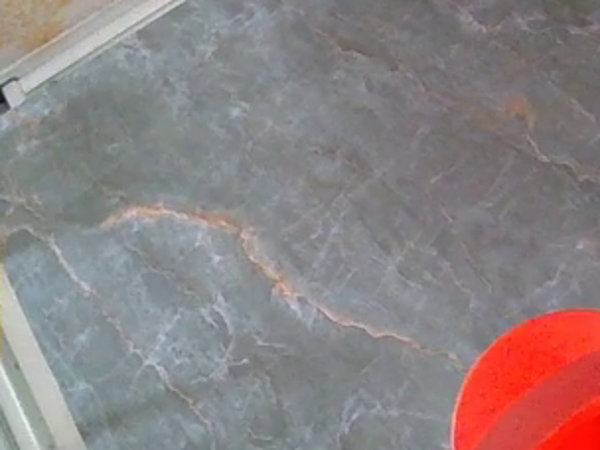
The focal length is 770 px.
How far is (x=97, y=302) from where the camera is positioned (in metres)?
0.417

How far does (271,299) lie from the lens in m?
0.390

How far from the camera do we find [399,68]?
41.5 centimetres

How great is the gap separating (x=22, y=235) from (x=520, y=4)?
0.964 feet

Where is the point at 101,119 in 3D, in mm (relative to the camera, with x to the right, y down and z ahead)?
(-107, -57, 457)

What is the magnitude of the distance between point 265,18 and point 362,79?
0.071 metres

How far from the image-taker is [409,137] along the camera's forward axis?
0.399 meters

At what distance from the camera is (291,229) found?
1.313 feet

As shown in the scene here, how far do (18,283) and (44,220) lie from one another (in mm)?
36

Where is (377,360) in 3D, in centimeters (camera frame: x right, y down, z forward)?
(3.7, 6.4, 36.3)

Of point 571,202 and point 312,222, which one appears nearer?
point 571,202

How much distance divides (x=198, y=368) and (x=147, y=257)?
6.7cm

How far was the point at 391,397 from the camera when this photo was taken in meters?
0.355

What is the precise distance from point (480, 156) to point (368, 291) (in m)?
0.089

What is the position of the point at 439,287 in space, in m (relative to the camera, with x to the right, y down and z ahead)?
(0.067, 0.030, 0.367)

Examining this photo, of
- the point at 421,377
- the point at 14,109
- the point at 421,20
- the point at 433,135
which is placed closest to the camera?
the point at 421,377

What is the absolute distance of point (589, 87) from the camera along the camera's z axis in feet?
1.248

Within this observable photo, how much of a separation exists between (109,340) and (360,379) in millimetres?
132

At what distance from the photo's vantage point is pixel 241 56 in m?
0.446

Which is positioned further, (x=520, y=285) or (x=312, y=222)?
(x=312, y=222)

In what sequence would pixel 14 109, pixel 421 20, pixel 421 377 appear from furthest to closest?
1. pixel 14 109
2. pixel 421 20
3. pixel 421 377

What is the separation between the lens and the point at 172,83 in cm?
45.3

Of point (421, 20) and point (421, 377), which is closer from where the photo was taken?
point (421, 377)
